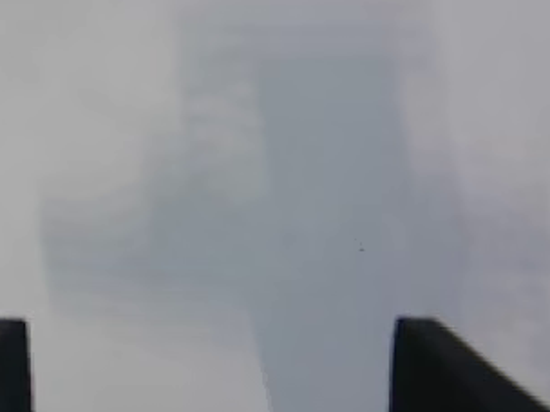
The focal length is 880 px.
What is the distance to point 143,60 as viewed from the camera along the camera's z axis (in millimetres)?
280

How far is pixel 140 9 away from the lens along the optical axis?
27.8 centimetres

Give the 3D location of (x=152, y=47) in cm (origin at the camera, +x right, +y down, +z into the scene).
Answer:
(-3.9, -5.1, 28.0)

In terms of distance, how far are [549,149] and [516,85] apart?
0.081 feet

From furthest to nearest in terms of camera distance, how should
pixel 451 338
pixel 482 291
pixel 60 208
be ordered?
pixel 482 291 → pixel 60 208 → pixel 451 338

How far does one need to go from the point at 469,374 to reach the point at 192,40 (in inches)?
7.92

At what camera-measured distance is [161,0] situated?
28.0cm

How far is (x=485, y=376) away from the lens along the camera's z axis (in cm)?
10.2

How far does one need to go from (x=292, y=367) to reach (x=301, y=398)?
0.011m

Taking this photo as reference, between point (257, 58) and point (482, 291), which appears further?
point (482, 291)

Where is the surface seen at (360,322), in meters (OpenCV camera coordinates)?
(0.029, 0.039, 0.300)

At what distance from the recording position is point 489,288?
30.9cm

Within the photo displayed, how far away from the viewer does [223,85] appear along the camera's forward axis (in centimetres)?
28.5

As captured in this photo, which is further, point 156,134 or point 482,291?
point 482,291

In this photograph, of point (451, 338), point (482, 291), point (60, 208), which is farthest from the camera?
point (482, 291)

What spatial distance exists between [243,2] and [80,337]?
4.73 inches

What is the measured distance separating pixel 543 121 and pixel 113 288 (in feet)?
0.511

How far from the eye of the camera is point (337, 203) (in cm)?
29.6

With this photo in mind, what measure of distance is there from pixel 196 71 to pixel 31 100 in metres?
0.053

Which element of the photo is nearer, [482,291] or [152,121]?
[152,121]

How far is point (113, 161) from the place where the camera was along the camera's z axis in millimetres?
279

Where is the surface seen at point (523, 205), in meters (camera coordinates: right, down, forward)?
(0.085, 0.000, 0.309)

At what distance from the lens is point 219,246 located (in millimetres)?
289
